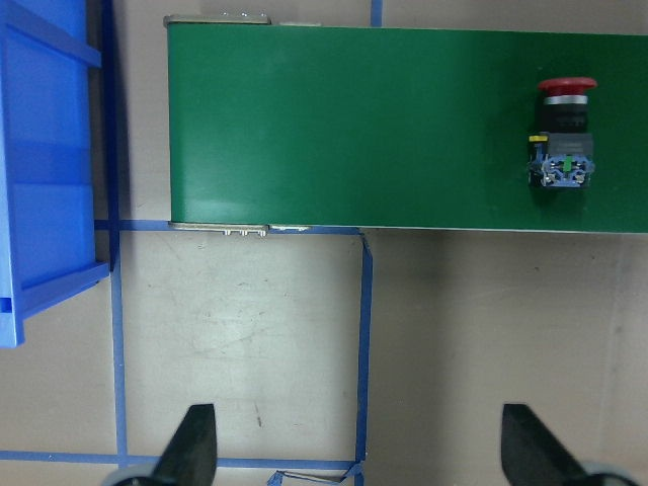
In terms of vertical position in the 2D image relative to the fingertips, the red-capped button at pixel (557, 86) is further up.
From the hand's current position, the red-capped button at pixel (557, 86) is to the right.
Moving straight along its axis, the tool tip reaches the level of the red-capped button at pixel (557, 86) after 20.7 cm.
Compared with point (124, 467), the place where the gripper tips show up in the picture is higher.
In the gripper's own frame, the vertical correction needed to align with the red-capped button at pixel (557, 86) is 15.3 cm up.
